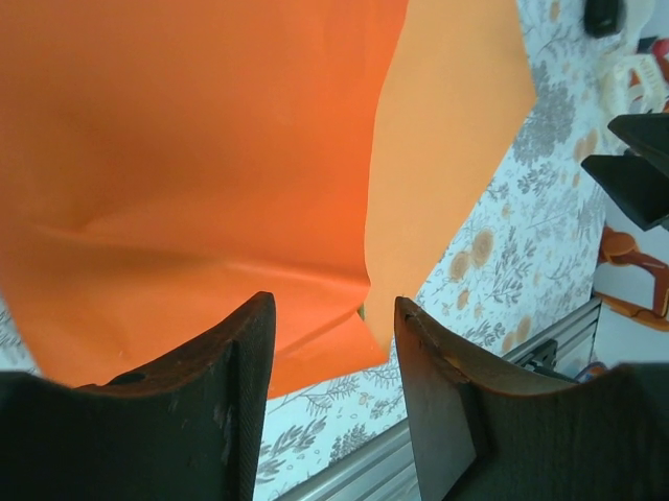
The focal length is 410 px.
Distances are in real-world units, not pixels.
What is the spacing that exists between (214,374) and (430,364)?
45 millimetres

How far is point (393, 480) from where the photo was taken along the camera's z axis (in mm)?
390

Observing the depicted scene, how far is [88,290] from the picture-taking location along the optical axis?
0.595 ft

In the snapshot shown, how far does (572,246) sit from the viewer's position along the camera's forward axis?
0.581m

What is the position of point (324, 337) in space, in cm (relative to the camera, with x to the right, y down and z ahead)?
(-0.4, 6.1, 28.7)

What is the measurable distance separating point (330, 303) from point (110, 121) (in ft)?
0.563

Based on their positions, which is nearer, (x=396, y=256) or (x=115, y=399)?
(x=115, y=399)

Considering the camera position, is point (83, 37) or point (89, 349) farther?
point (89, 349)

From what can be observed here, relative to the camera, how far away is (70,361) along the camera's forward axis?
18.3 cm

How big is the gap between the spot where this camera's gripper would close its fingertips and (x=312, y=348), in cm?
14.0

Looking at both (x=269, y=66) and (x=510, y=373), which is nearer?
(x=510, y=373)

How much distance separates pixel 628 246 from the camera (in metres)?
0.695

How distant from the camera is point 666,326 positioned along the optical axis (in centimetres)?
67.4

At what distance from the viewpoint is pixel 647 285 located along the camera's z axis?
0.684 metres

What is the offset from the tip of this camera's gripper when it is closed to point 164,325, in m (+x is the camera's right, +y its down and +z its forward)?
(-0.086, 0.019, 0.058)

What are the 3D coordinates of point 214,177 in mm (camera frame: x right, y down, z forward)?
(-59, -38, 209)

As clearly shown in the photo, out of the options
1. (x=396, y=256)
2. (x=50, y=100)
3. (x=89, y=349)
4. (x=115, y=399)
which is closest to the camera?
(x=115, y=399)

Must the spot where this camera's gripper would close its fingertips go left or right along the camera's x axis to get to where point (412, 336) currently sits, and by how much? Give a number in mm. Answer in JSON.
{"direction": "right", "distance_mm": 20}

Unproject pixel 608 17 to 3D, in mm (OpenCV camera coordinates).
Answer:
(306, -258, 446)

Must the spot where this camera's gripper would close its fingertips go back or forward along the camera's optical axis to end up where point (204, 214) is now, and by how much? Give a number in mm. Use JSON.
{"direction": "forward", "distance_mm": 60}

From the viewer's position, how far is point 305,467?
303mm

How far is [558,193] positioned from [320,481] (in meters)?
0.433

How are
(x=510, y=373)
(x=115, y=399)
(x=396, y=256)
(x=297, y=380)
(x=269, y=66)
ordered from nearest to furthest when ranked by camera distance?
(x=115, y=399)
(x=510, y=373)
(x=269, y=66)
(x=297, y=380)
(x=396, y=256)

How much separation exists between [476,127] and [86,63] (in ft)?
0.986

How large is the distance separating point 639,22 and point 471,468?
0.721 m

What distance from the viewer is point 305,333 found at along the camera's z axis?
0.899 ft

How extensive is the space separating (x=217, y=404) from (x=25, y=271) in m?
0.135
